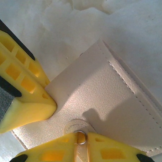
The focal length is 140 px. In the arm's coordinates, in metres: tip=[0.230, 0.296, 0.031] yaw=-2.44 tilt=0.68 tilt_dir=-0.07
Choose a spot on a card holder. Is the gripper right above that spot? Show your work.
Card holder: pixel (117, 103)
Where the gripper would land: (83, 139)
Offset right in the picture ≈ 0.023 m
Offset up in the picture ≈ 0.026 m
Picture right, in the arm's axes = (cos(yaw), sin(yaw)) = (cos(-2.44), sin(-2.44)) = (-0.764, -0.645)
Picture up, in the arm's axes = (-sin(yaw), cos(yaw)) = (0.645, -0.764)
Move = offset right * picture right + offset up * picture up = 0.023 * (-0.764, -0.645) + 0.026 * (0.645, -0.764) = (-0.001, -0.035) m
Goal = tip + move = (0.230, 0.296) + (-0.001, -0.035) = (0.229, 0.261) m
Length of the move = sqrt((-0.001)^2 + (-0.035)^2) = 0.035 m
Lined up (within 0.02 m)? 0.035 >= 0.02, so no
